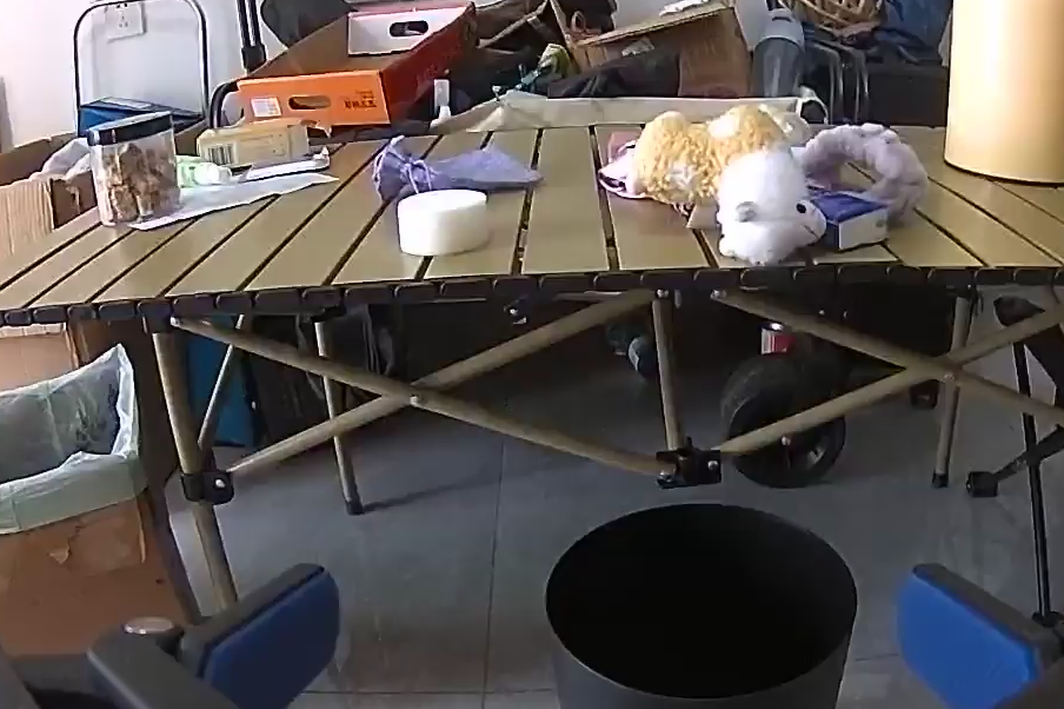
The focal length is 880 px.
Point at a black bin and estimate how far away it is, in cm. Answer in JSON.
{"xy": [700, 624], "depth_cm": 71.6}
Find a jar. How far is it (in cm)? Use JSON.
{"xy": [132, 156], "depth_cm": 69.6}
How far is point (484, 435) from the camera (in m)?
1.353
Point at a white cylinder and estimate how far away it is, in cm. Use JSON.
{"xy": [433, 219], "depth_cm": 55.8}
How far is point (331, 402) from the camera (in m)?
1.085
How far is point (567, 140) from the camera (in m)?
0.935
